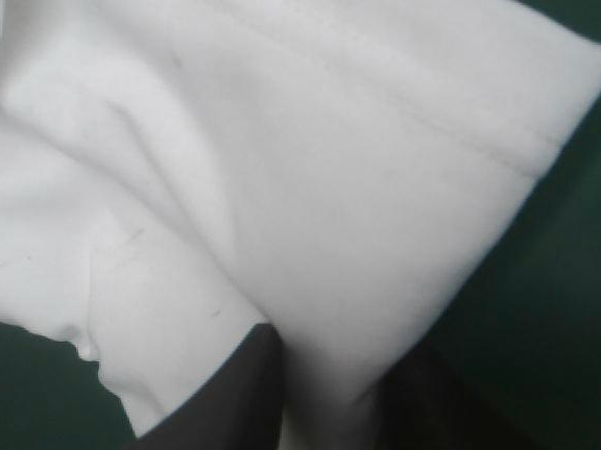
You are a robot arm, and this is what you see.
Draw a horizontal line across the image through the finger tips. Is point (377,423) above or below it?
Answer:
below
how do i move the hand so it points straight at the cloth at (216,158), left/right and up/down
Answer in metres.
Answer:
left by 0.028 m / up by 0.045 m
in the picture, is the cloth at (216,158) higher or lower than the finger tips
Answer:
higher
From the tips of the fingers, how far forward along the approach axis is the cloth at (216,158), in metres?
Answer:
0.017 m
